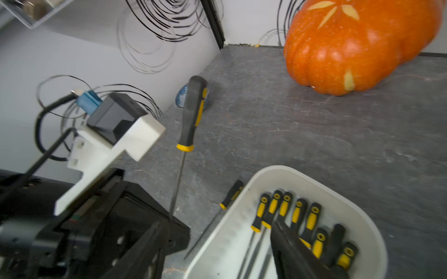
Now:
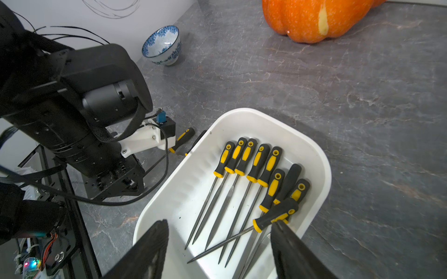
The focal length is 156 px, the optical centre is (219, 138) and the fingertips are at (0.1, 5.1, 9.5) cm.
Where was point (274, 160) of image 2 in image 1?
[314, 218]
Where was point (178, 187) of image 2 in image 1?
[218, 242]
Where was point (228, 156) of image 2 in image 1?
[264, 209]
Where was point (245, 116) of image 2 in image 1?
[282, 173]
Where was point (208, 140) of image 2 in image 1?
[246, 195]
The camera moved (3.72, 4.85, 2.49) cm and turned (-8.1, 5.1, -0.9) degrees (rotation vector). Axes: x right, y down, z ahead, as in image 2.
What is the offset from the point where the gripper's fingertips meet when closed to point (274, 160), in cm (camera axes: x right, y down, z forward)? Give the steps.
In image 1: (314, 218)
Lens distortion: small, but non-square pixels can throw off triangulation
Depth ≈ 23.6 cm
Right of the camera ≈ 8.4 cm
Down from the camera ≈ 3.0 cm
From the fingertips = (right, down, depth) − fingertips = (8.4, 3.0, 23.6) − (0.1, 5.1, 9.5) = (8.3, -2.1, 14.1) cm
Between the fingers? no
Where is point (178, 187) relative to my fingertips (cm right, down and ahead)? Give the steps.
In image 1: (218, 242)
Lens distortion: small, but non-square pixels can throw off triangulation
Depth ≈ 23.9 cm
Right of the camera ≈ -6.2 cm
Down from the camera ≈ 6.9 cm
From the fingertips = (right, down, depth) − fingertips = (-6.2, 6.9, 23.9) − (0.1, 5.1, 9.5) = (-6.3, 1.8, 14.4) cm
Between the fingers? no
